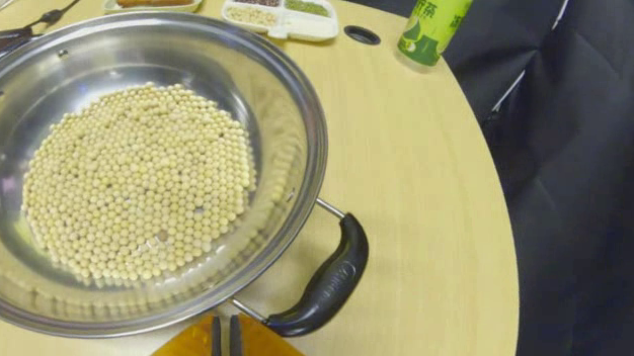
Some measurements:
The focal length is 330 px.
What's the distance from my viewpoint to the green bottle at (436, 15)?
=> ~339 mm
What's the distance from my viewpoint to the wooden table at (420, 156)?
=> ~321 mm
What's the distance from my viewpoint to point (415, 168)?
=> ~309 mm
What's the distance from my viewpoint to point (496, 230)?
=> ~297 mm
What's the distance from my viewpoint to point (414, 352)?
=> ~206 mm
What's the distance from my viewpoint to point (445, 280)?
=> ~248 mm
